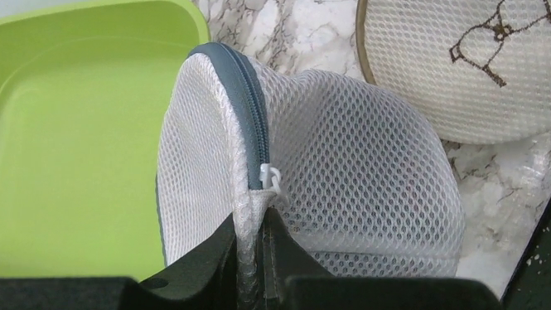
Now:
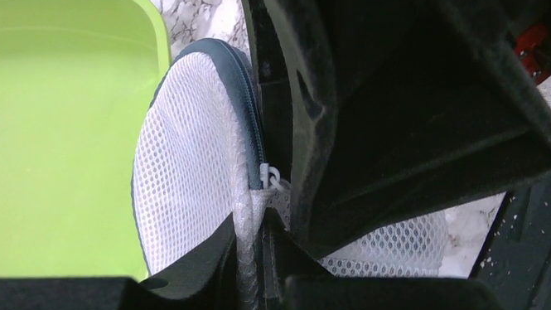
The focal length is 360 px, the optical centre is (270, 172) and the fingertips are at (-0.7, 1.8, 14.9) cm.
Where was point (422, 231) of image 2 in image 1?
[434, 220]
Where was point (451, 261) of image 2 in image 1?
[493, 258]
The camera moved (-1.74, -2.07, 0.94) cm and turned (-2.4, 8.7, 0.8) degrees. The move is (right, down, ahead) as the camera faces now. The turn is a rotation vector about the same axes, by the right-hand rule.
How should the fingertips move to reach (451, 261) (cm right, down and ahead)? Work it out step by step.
Same point in image 1: (493, 258)
Lens distortion: small
Without the rotation = (493, 258) rotated by (2.4, -8.7, -0.8) degrees = (423, 234)
Parallax in x = 423 - 451 = -28 px
Pixels from centre = 423 - 270 = 153 px
Depth = (focal length × move right - pixels from centre × move ahead) / parallax = (360 × (-1.74) - 153 × 0.94) / (-28) = (-626.4 - 143.82) / (-28) = -770.22 / (-28) = 27.5 cm
Right of the camera ≈ 14.0 cm
Down from the camera ≈ 6.9 cm
Offset = (right, down, depth) - fingertips = (14.0, 6.9, 27.5) - (-0.7, 1.8, 14.9) = (14.7, 5.1, 12.6) cm
If I closed now, would that point be between the fingertips? no
